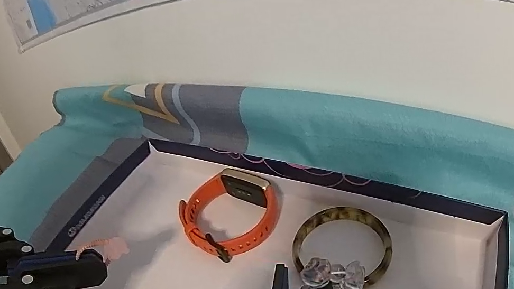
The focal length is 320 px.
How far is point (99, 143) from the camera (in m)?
0.351
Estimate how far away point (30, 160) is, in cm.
36.5
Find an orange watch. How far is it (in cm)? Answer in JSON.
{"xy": [241, 185], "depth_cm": 22.8}
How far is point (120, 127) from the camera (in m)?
0.388
